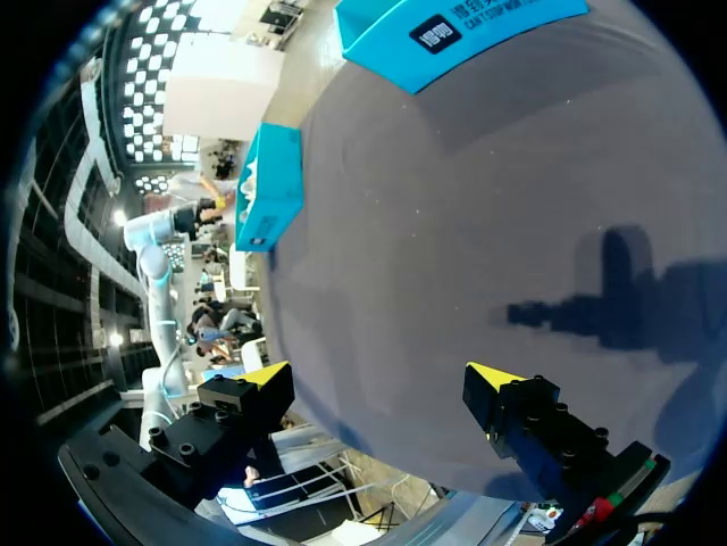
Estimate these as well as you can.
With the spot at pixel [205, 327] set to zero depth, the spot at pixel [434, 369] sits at -269.6 cm.
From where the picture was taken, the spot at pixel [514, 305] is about 22.8 cm away.
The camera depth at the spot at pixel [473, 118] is 23.9 cm.
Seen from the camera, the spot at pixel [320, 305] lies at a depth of 54.3 cm.
